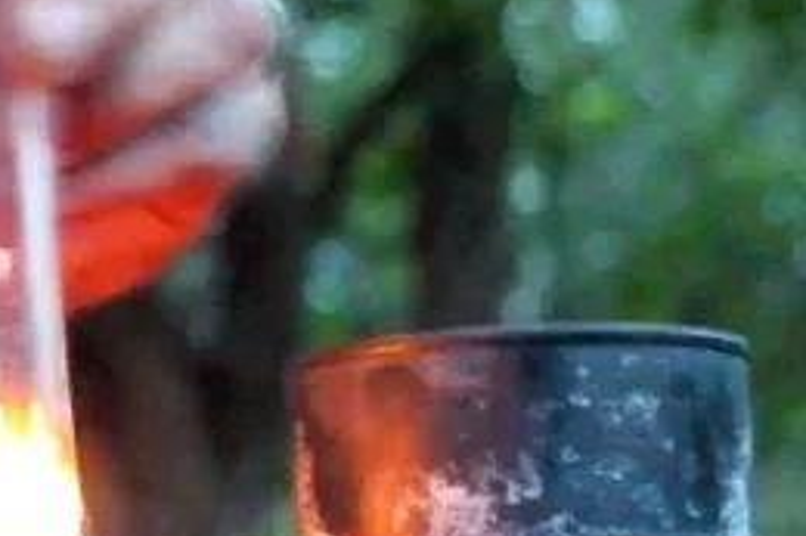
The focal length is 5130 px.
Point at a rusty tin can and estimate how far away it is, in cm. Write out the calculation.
Pixel: (531, 447)
Endpoints: (296, 447), (748, 447)
Apparent size = 748 − 296 = 452 px
Actual size ≈ 9.0 cm
Distance from the camera = focal length × actual size / apparent size = 5130 × 9.0 / 452 = 102.1 cm
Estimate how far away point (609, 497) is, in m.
1.01
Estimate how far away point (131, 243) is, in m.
0.96
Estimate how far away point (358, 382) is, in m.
1.03
